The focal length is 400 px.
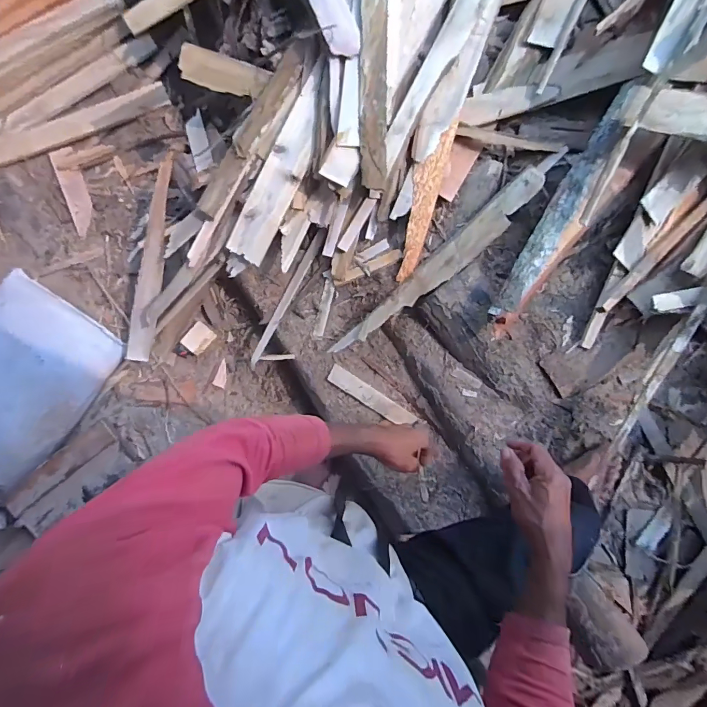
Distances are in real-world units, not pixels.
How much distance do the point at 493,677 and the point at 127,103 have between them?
85.61 inches

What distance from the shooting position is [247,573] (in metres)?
0.244

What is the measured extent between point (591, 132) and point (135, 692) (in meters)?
1.322

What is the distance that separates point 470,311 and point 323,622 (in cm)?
93.5

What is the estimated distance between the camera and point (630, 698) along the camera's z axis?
3.418ft

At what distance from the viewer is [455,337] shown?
1.097m

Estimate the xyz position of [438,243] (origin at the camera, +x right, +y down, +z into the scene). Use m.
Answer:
(0.242, -0.315, 1.143)

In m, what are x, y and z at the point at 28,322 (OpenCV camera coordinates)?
(-1.191, -0.113, 1.466)

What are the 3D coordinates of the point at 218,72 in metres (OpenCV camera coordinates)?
(-0.421, -0.880, 1.251)

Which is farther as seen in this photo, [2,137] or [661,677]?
[2,137]

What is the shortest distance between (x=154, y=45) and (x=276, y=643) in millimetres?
2206

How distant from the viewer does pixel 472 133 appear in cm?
109.4

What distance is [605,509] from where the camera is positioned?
3.241ft

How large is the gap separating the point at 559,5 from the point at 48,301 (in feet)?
6.202

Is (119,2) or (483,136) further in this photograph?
(119,2)

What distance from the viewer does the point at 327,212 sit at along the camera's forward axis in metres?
1.198

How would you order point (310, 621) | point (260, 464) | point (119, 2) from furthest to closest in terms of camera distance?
point (119, 2) > point (260, 464) > point (310, 621)

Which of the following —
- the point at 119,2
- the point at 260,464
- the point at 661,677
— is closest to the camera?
the point at 260,464

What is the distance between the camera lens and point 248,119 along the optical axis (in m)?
1.207

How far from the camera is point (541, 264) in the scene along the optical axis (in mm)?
977

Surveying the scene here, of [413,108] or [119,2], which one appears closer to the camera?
[413,108]

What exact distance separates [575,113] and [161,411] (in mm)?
1573

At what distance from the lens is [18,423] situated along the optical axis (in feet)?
4.655
